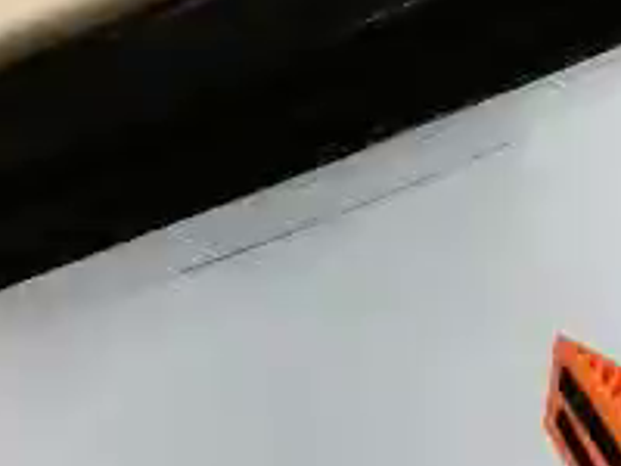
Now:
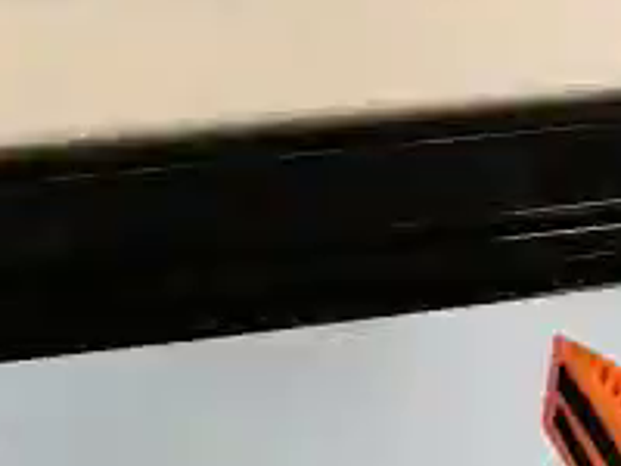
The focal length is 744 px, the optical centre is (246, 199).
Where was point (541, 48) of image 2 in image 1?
out of view
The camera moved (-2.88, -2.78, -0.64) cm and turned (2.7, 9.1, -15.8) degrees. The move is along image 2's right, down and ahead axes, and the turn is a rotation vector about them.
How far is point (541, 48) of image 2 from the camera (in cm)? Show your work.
In image 1: out of view, so can't triangulate
Depth by eye: about 15.0 cm
